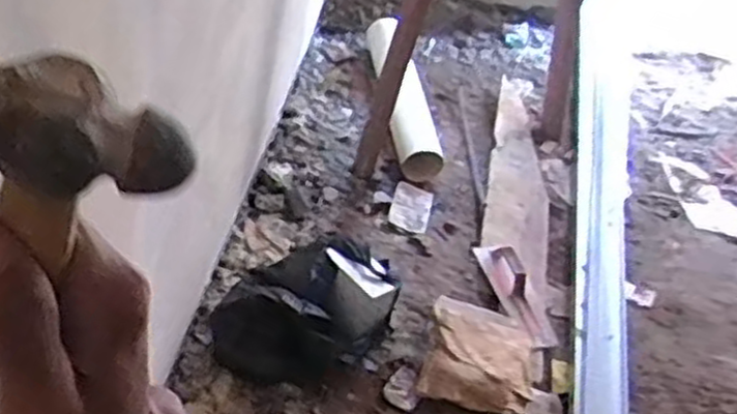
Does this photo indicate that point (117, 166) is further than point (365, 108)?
No

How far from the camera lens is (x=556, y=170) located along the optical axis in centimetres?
229.5

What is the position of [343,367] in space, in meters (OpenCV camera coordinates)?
(-0.053, 0.328, 1.652)

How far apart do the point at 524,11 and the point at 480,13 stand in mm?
137

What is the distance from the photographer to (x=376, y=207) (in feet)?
6.831

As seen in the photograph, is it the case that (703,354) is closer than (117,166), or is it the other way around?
(117,166)

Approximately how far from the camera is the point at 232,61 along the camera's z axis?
4.742ft

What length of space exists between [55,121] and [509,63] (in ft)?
7.853

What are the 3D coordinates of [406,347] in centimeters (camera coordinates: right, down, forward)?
(7.8, 30.3, 177.2)

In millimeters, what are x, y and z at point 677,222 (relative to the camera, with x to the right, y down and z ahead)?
(773, 40, 2189)

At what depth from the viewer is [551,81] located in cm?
233.8

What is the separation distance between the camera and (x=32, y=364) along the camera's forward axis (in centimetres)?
23.9

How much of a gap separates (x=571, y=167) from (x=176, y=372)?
1.244m

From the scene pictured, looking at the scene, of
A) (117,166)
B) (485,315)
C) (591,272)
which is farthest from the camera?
(591,272)

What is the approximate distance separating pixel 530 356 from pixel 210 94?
88.0 centimetres

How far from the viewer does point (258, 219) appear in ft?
6.360

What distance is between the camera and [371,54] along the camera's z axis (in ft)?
8.005

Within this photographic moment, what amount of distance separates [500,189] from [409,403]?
0.679 metres

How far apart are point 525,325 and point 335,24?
3.715ft

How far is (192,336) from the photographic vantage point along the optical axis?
5.583 feet

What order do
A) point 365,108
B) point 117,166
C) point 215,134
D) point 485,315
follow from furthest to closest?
point 365,108 > point 485,315 > point 215,134 > point 117,166

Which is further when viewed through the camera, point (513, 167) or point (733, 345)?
point (513, 167)

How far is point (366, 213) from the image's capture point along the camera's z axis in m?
2.067
